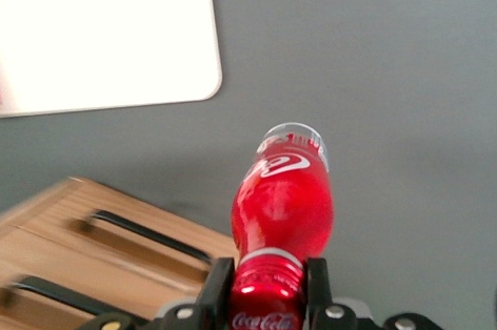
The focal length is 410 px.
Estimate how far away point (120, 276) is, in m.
0.424
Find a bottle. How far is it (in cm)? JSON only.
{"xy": [281, 209], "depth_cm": 17.4}
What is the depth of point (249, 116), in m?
0.575
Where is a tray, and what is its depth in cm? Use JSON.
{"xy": [113, 33], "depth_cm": 54.8}
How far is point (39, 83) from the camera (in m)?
0.565
